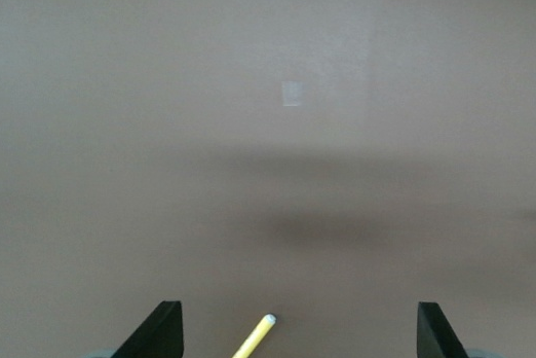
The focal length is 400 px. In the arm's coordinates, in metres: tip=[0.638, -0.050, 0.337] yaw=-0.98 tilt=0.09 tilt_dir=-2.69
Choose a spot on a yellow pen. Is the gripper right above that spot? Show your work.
Yellow pen: pixel (244, 352)
Spot straight below the gripper: (320, 161)
Error right in the picture ≈ -0.108 m
Error up in the picture ≈ -0.256 m
Picture right, in the arm's axes = (cos(yaw), sin(yaw)) = (cos(-0.98), sin(-0.98)) = (0.557, -0.830)
Picture up, in the arm's axes = (-sin(yaw), cos(yaw)) = (0.830, 0.557)
Move = error right × picture right + error up × picture up = -0.108 × (0.557, -0.830) + (-0.256) × (0.830, 0.557) = (-0.273, -0.053) m
Target = tip + move = (0.638, -0.050) + (-0.273, -0.053) = (0.365, -0.103) m
Length of the move = √((-0.273)² + (-0.053)²) = 0.278 m
Lined up (within 0.02 m)? 0.278 ≥ 0.02, so no
